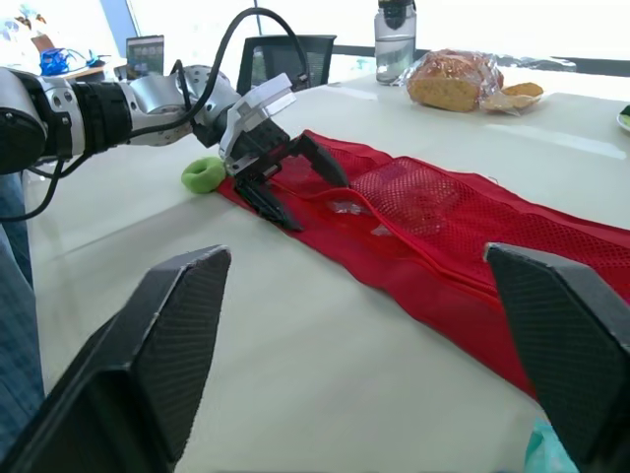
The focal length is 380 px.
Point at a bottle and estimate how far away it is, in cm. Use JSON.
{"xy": [395, 22], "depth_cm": 71.2}
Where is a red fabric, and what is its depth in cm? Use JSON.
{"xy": [440, 216], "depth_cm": 33.1}
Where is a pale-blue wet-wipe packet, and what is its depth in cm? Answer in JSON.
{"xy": [545, 455], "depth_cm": 16.2}
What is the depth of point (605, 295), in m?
0.067
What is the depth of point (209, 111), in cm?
39.5
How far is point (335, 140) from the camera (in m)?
0.508
